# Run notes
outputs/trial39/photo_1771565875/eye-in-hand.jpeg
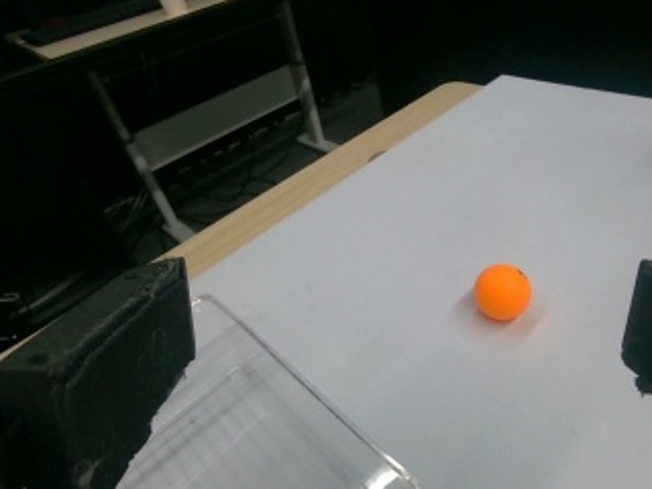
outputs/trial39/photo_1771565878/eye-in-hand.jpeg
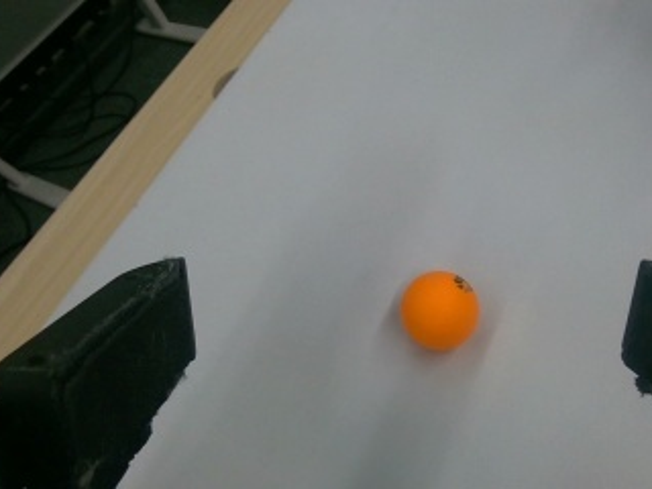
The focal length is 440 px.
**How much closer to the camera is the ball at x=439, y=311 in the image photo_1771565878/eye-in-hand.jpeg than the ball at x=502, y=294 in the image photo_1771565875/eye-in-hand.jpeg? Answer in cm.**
8.8

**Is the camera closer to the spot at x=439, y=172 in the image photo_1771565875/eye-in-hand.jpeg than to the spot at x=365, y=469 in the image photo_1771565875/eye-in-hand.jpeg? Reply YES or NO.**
NO.

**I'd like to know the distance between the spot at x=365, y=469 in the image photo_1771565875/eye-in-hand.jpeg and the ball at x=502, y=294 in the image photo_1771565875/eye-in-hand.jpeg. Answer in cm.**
14.6

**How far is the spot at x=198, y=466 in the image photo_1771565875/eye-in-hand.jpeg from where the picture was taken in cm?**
29.4

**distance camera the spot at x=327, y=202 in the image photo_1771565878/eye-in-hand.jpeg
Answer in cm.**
30.9

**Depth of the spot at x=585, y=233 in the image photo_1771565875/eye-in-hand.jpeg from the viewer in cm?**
36.9

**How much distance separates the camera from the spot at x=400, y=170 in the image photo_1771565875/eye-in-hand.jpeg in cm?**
51.6

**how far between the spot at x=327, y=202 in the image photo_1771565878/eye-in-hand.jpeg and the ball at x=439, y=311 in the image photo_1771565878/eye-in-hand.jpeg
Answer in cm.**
12.7

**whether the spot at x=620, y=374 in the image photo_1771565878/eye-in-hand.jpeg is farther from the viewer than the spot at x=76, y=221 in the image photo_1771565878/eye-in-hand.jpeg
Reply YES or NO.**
NO.

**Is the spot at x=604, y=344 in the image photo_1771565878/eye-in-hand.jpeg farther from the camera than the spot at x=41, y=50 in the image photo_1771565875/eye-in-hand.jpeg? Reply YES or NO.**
NO.

